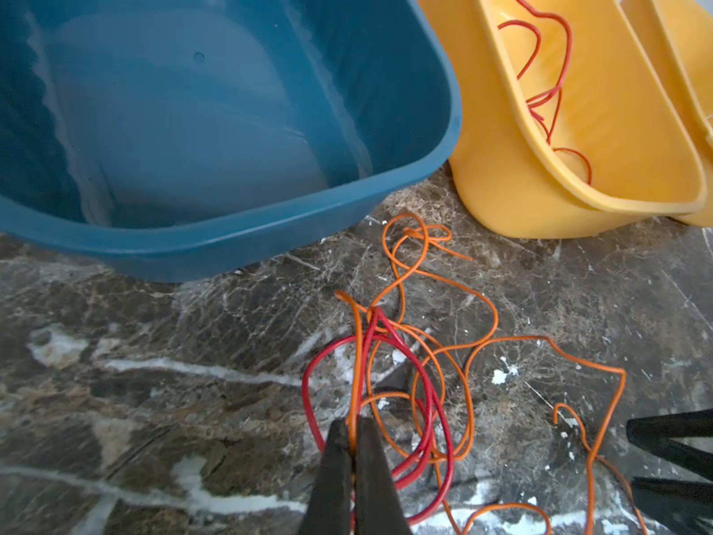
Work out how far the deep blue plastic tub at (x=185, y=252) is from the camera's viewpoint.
7.0 cm
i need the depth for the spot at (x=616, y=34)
23.5 cm
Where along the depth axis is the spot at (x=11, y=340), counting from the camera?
10.1 cm
